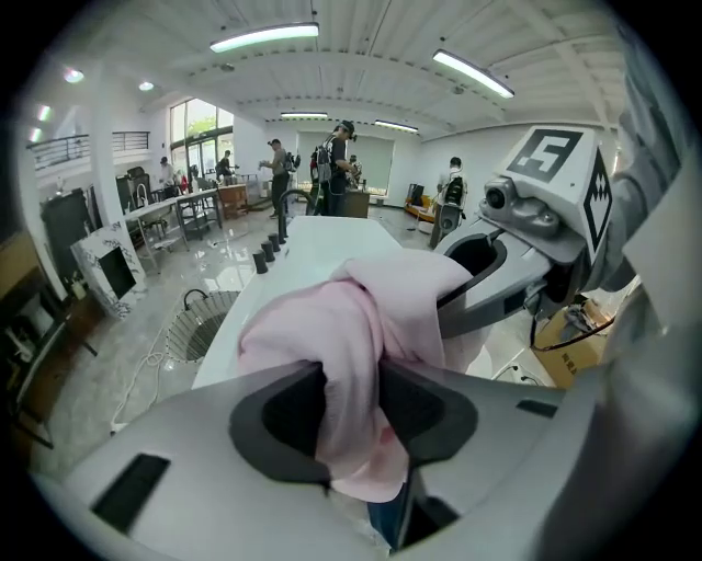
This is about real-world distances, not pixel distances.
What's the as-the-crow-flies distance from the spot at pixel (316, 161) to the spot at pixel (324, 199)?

~0.47 metres.

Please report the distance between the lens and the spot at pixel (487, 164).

~2.53 metres.

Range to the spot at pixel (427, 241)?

~3.11 metres.

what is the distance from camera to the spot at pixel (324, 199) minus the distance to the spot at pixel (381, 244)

~0.93 metres.

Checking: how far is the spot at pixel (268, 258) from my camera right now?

~0.67 metres.

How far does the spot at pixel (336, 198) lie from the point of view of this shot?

~1.92 metres.

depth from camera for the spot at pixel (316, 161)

~1.65 metres.

